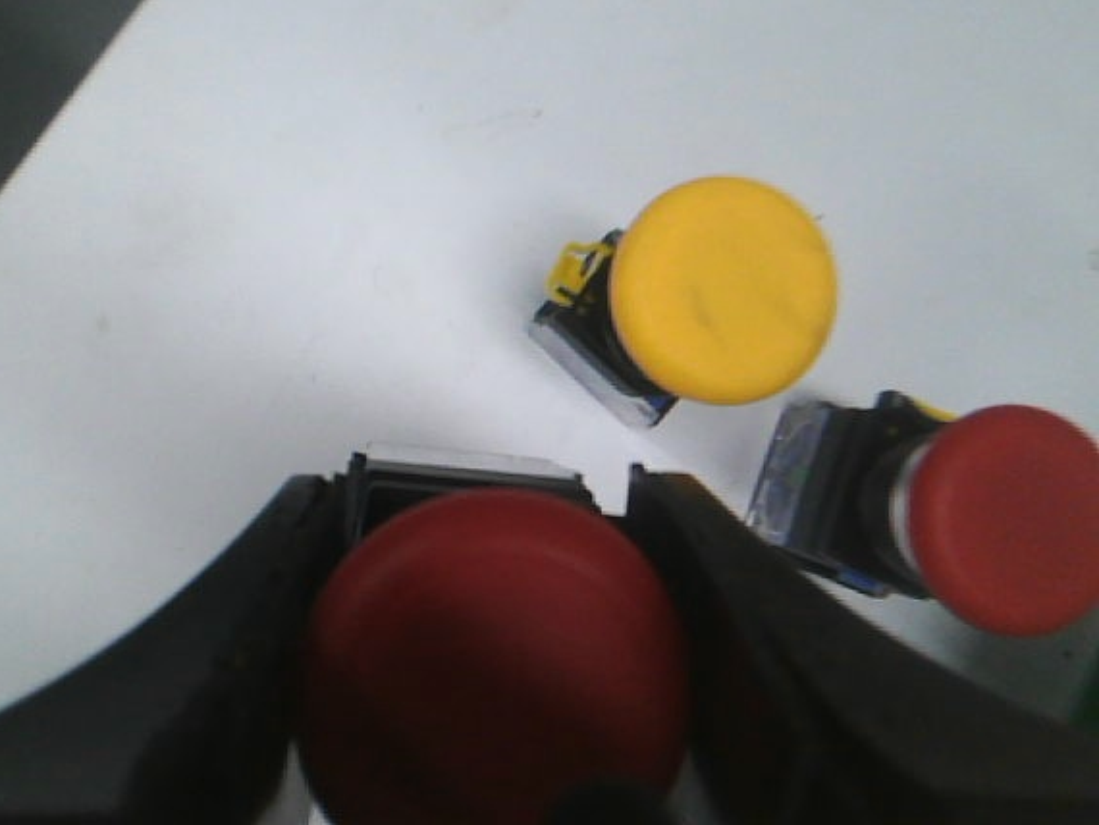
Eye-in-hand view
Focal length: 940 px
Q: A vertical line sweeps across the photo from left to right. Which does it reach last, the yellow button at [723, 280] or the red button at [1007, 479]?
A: The red button.
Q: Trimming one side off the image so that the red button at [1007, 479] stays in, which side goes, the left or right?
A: Left.
